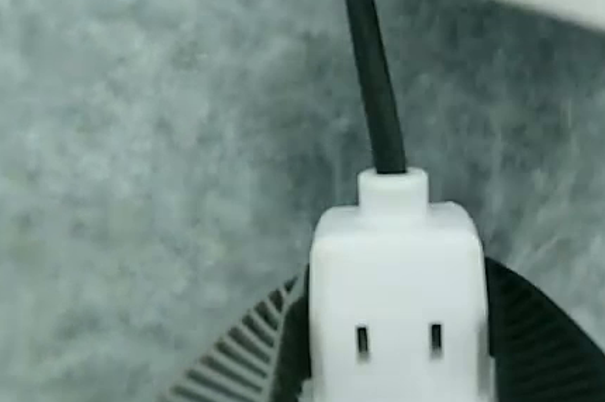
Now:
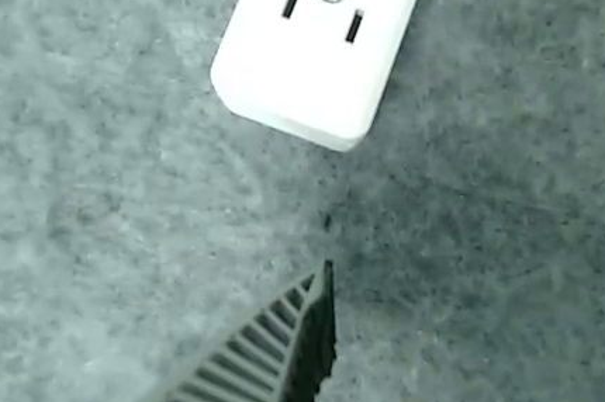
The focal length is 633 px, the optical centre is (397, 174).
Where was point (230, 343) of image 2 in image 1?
on the gripper
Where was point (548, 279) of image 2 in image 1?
out of view
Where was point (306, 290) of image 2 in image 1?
on the gripper
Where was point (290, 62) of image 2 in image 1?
out of view
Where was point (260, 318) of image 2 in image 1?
on the gripper
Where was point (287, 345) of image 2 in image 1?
on the gripper
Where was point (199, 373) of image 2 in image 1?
on the gripper
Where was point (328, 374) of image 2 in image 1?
on the gripper
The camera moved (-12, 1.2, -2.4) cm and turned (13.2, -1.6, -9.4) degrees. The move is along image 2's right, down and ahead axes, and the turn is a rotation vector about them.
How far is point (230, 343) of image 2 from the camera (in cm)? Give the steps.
In image 1: it moves with the camera, so can't triangulate
Estimated depth ≈ 9.7 cm
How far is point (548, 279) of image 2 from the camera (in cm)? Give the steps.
In image 1: out of view, so can't triangulate
Estimated depth ≈ 14.1 cm
